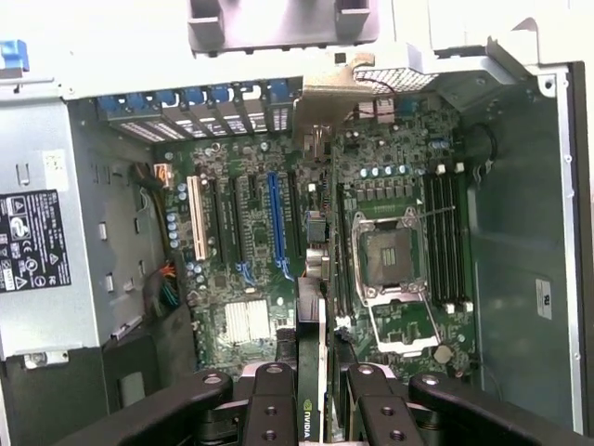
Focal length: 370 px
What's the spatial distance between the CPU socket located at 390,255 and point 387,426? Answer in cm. 31.9
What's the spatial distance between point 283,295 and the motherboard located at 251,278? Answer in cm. 3.8
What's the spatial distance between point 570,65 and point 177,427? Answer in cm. 30.4
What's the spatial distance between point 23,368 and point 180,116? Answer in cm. 20.8
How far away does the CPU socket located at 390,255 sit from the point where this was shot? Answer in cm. 39.2
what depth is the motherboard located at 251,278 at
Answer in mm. 389
